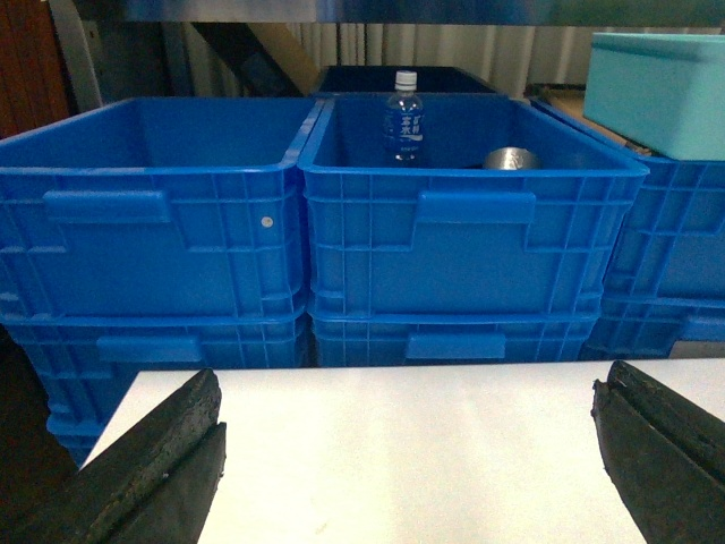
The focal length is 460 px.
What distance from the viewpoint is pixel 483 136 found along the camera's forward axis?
791mm

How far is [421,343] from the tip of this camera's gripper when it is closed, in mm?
387

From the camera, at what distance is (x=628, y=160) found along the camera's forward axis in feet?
1.441

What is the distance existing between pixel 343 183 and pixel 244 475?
26.0cm

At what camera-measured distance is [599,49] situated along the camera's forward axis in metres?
0.571

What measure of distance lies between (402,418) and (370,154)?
0.497 meters

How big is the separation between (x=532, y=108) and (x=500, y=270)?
0.379 m

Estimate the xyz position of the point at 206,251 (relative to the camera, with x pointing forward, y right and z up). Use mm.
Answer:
(424, -153, 31)

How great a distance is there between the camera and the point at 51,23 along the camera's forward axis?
0.683 meters

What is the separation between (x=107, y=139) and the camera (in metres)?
0.632

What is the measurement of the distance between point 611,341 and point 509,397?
0.610 feet

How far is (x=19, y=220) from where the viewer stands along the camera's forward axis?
16.09 inches

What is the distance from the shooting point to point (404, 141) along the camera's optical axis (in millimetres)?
702

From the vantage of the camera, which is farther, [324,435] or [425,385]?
[425,385]

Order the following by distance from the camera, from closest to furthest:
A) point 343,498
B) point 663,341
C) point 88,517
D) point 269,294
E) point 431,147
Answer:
point 88,517
point 343,498
point 269,294
point 663,341
point 431,147

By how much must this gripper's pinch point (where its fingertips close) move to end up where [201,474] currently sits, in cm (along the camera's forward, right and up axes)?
(-0.7, -4.4, -1.6)

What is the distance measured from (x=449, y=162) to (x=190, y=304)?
524mm

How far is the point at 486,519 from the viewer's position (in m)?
0.345

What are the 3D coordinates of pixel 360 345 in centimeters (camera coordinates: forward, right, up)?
(49.9, -1.3, -6.6)

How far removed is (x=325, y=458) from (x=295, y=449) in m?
0.029

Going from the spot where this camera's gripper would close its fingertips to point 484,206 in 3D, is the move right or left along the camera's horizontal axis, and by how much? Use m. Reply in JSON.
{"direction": "right", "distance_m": 0.089}

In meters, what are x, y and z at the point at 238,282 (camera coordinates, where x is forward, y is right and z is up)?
(0.447, -0.130, 0.001)

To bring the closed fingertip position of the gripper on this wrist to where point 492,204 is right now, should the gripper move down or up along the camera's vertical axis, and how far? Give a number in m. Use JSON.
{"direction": "up", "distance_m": 0.092}

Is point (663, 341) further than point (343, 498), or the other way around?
point (663, 341)

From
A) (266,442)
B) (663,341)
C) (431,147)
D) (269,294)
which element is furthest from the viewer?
(431,147)

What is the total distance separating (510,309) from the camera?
0.483m

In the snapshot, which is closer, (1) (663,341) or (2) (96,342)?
(2) (96,342)
